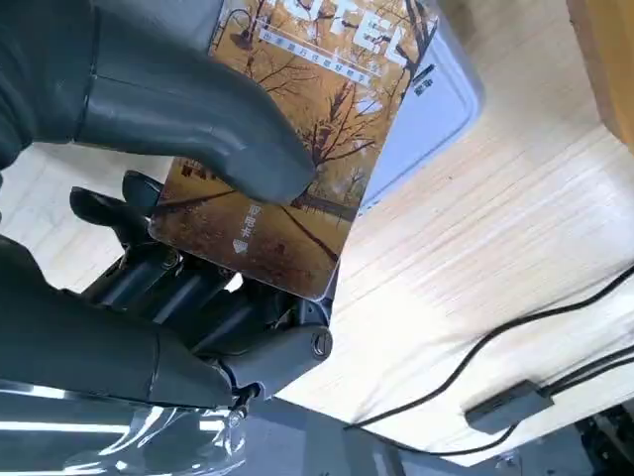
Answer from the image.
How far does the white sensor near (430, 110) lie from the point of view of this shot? 14 cm
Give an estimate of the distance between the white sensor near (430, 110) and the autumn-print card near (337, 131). 4 cm
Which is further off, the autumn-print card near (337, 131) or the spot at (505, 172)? the spot at (505, 172)
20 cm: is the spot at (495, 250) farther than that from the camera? yep
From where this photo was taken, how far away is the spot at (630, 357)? 40 cm
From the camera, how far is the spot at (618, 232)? 26 cm
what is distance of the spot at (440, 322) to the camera 28 cm
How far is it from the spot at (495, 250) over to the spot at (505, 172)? 5 cm
